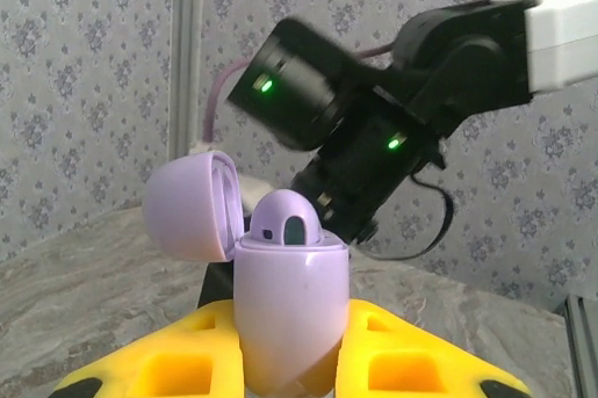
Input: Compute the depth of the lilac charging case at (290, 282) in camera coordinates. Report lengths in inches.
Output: roughly 2.8 in
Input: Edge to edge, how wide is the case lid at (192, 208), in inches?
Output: roughly 0.8 in
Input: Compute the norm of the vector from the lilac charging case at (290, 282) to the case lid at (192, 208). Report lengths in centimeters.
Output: roughly 2.1 cm
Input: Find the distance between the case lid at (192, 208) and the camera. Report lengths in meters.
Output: roughly 0.079 m
